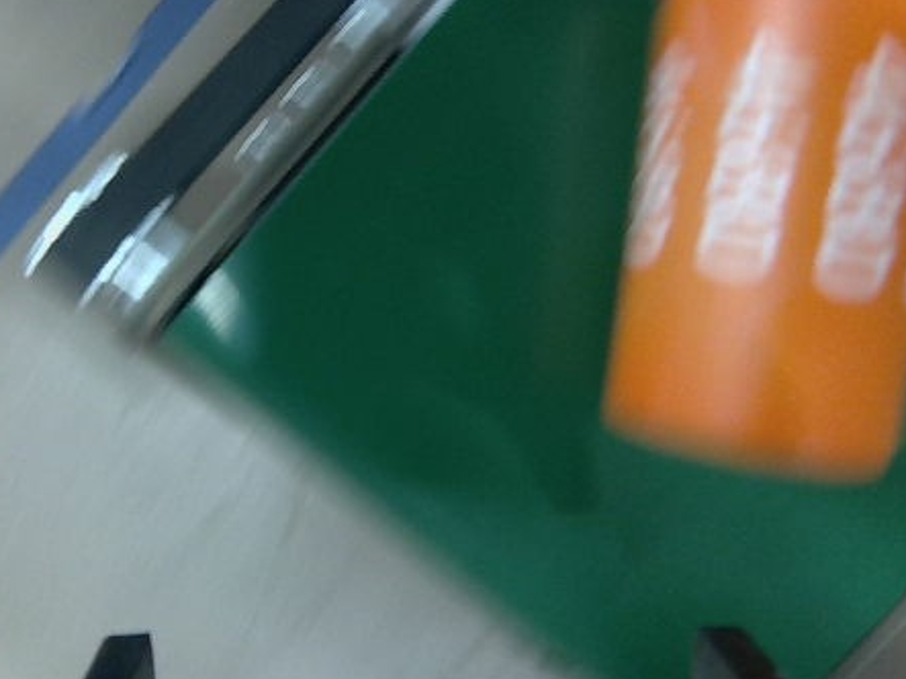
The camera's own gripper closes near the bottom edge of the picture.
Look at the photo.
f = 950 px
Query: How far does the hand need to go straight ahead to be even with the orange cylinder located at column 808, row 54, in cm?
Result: 0.7 cm
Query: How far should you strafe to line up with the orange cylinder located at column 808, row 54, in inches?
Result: 2.5 in right
